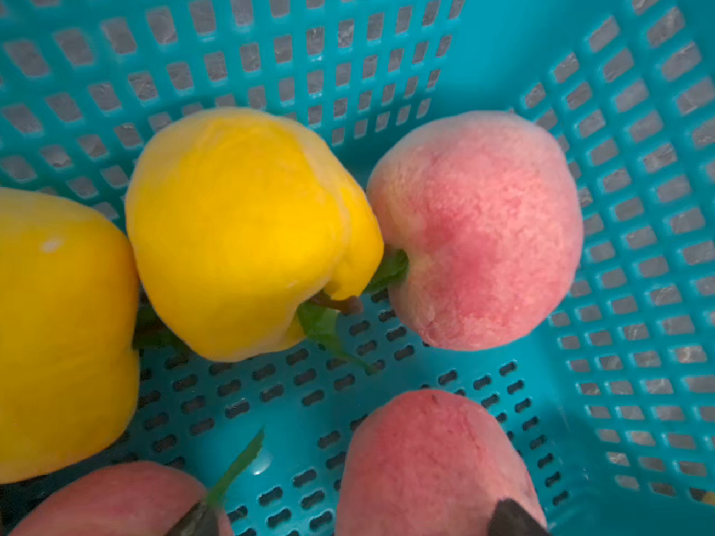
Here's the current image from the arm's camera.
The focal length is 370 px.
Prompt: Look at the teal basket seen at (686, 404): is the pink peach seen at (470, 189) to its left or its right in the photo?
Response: Left.

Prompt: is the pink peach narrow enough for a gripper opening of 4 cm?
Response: No.

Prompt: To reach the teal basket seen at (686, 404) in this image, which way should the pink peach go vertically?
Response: Down.

